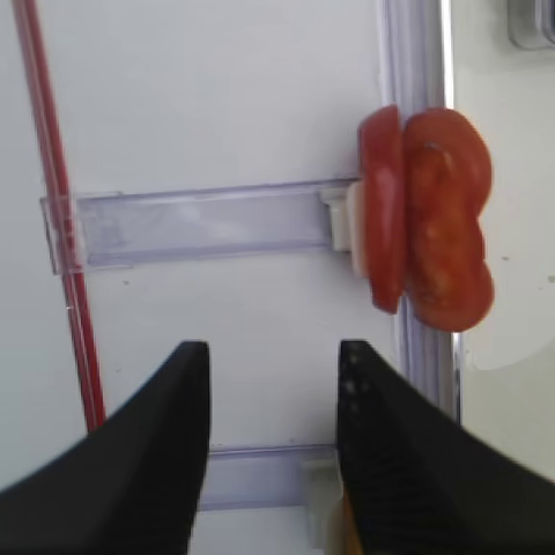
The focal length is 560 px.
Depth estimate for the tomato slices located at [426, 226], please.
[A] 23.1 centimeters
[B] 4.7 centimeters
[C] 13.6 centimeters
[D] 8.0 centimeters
[A] 23.1 centimeters
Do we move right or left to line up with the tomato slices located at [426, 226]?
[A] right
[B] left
[A] right
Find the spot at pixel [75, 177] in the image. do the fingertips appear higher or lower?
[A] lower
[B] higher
[A] lower
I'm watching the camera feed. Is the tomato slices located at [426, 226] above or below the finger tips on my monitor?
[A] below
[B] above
[B] above
